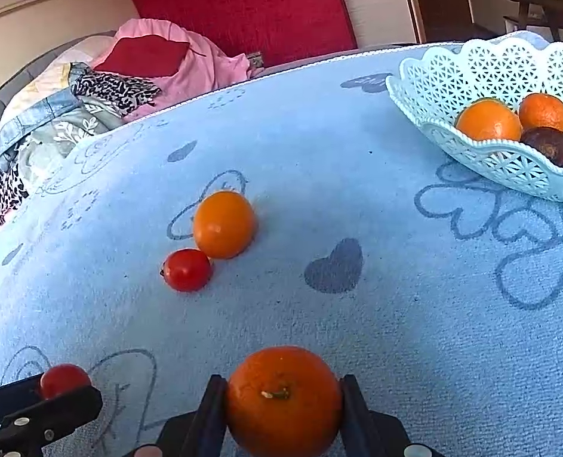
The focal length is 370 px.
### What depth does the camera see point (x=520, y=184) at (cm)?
It's 15.7 cm away.

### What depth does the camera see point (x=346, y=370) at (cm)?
It's 14.2 cm away.

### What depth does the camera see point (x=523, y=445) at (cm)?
It's 9.1 cm away.

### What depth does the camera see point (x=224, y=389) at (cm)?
It's 10.5 cm away.

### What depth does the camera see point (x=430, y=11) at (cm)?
It's 399.0 cm away.

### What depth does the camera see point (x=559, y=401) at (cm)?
It's 9.6 cm away.

